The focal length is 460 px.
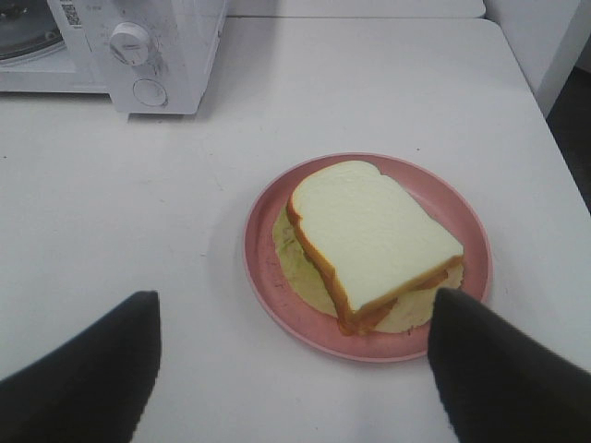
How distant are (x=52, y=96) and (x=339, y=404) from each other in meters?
0.493

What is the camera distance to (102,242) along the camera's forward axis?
0.428 metres

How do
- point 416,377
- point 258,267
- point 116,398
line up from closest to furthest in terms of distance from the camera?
1. point 116,398
2. point 416,377
3. point 258,267

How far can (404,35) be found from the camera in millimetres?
659

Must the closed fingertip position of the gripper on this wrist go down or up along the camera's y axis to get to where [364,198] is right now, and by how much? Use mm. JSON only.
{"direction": "up", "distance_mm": 35}

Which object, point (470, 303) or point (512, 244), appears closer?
point (470, 303)

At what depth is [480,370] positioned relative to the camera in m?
0.094

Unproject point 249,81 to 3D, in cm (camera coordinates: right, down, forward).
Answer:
(-5.8, -15.5, 59.0)

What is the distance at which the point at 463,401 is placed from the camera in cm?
10.3

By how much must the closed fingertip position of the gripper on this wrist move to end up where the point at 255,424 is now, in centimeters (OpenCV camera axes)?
(-2.8, 12.3, 20.4)

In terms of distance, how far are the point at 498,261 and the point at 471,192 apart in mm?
82

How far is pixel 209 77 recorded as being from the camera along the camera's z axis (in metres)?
0.572

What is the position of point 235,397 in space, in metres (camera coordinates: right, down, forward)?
(-0.043, 0.140, 0.336)

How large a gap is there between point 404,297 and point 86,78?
39.4cm

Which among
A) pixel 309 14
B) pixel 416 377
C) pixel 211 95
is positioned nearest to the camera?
pixel 416 377

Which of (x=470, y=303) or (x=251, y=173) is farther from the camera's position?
(x=251, y=173)

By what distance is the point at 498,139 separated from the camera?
0.514 m

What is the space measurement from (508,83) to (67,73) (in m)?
0.517

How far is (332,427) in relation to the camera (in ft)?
1.056

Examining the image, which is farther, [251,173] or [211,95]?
[211,95]

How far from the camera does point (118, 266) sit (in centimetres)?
41.0

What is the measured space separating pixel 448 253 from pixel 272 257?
14.5 centimetres

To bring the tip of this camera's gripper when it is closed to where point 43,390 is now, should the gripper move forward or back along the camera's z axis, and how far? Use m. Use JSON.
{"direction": "back", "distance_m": 0.048}

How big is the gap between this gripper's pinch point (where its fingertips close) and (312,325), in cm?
25.1

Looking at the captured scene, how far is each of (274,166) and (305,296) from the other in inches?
6.52

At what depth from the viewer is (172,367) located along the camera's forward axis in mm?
351

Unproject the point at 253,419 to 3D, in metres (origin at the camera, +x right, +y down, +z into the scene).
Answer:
(-0.029, 0.152, 0.326)
